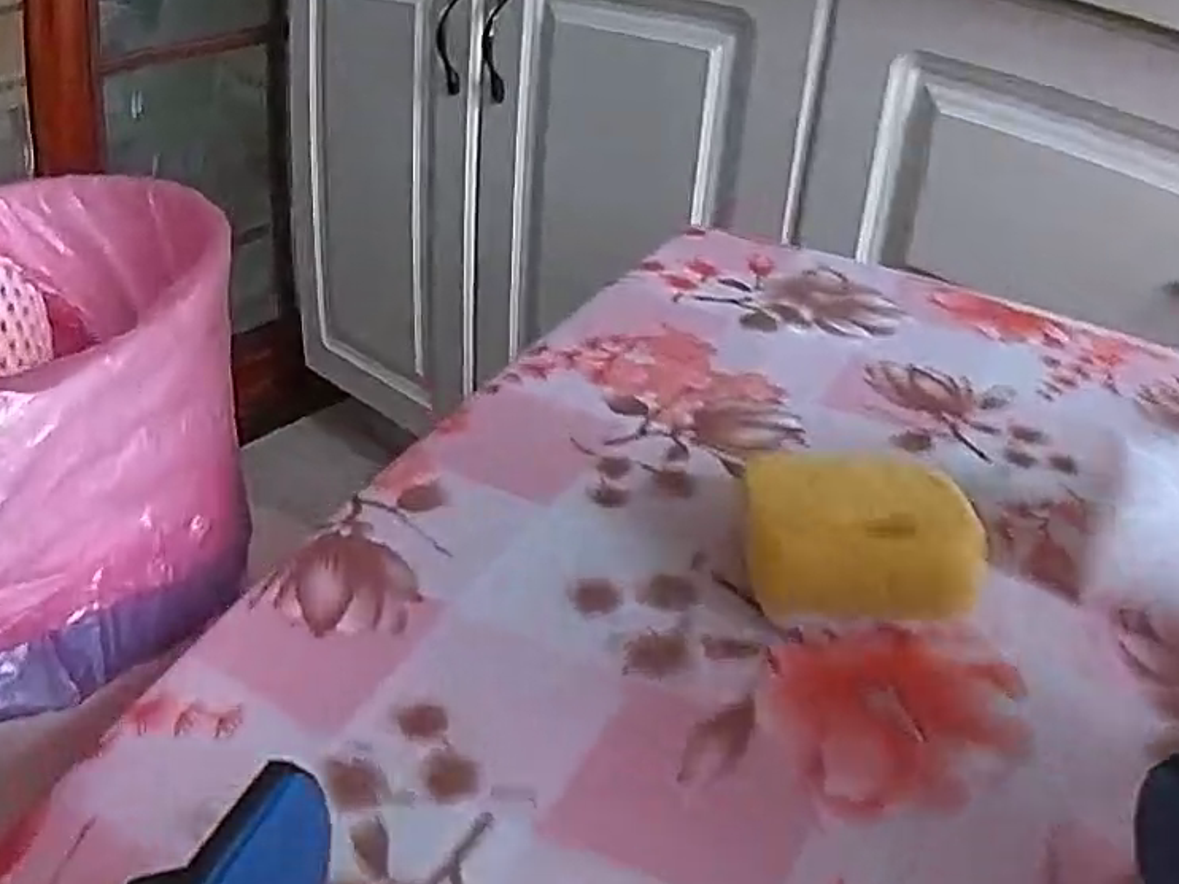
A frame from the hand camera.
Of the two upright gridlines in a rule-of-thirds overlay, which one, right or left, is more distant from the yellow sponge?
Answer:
Left
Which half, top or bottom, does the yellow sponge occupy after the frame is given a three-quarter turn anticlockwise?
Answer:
Bottom
